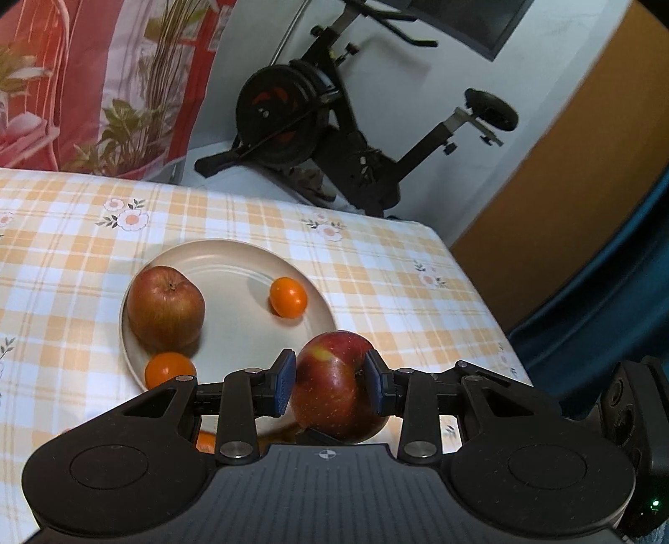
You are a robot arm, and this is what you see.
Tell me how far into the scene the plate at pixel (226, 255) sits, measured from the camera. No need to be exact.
31 centimetres
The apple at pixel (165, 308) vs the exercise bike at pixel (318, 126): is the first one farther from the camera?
No
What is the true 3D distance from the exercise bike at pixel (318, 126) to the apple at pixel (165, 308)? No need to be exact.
112 centimetres
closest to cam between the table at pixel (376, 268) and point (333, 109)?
The table at pixel (376, 268)
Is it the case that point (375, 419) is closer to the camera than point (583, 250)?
Yes
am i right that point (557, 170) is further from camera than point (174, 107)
No
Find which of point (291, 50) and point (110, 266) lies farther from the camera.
Point (291, 50)
